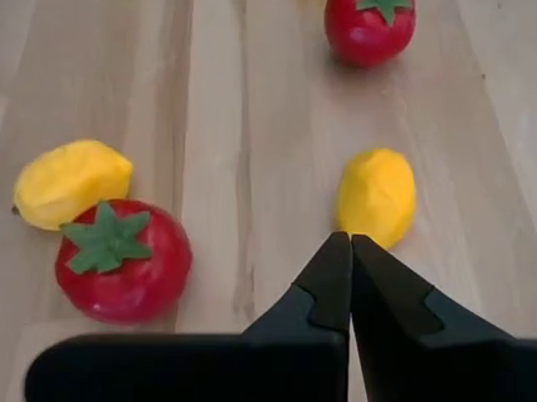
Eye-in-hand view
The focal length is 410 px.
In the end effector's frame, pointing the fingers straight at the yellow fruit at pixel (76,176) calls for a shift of 5.9 inches to the left and 1.0 inches down.
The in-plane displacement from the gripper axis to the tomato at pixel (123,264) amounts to 4.1 inches to the left and 2.1 inches down.
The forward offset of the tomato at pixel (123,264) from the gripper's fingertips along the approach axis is 2.9 inches.
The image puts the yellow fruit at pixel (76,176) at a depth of 9.3 inches.
